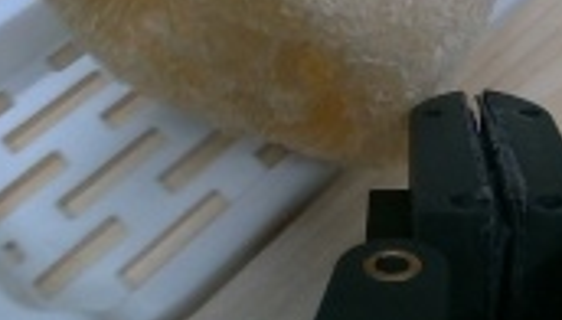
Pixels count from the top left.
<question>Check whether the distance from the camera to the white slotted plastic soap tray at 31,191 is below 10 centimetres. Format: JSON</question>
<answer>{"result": false}</answer>
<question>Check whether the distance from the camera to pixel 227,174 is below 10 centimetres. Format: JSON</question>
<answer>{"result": false}</answer>
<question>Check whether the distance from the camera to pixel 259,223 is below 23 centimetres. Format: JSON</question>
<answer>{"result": true}</answer>
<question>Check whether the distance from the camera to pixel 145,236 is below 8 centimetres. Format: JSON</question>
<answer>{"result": false}</answer>
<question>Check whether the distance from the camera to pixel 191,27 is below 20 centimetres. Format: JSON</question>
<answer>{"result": true}</answer>
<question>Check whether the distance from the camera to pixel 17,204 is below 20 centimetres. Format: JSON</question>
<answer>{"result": true}</answer>
